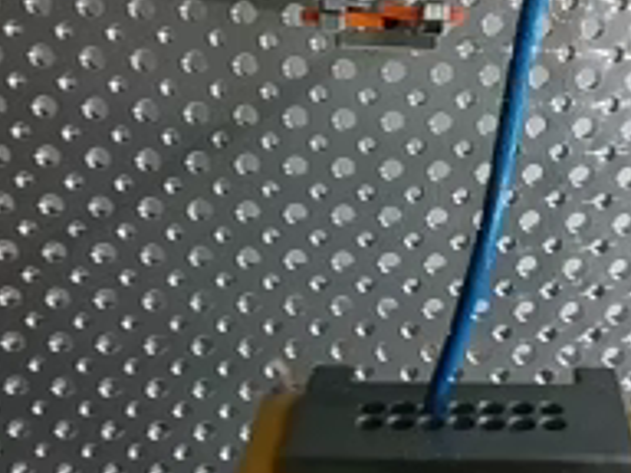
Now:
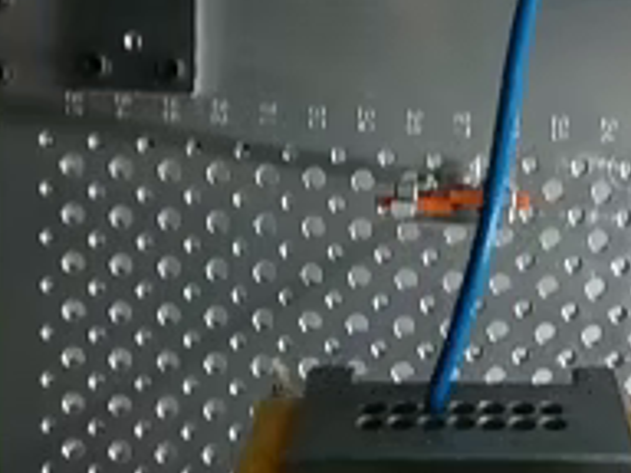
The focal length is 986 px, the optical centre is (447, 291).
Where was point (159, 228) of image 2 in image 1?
[82, 67]
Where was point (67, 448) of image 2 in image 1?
[3, 296]
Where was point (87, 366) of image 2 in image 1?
[17, 212]
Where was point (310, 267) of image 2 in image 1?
[244, 108]
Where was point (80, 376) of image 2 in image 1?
[10, 222]
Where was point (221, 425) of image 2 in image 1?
[160, 271]
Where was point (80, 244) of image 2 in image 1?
[0, 86]
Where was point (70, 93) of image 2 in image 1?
out of view
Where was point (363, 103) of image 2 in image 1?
out of view
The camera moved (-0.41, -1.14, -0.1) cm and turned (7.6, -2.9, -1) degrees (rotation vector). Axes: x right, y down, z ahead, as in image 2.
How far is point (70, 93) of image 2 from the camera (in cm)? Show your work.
In image 1: out of view, so can't triangulate
Depth ≈ 40.6 cm
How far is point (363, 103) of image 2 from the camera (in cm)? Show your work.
In image 1: out of view, so can't triangulate
Depth ≈ 40.6 cm
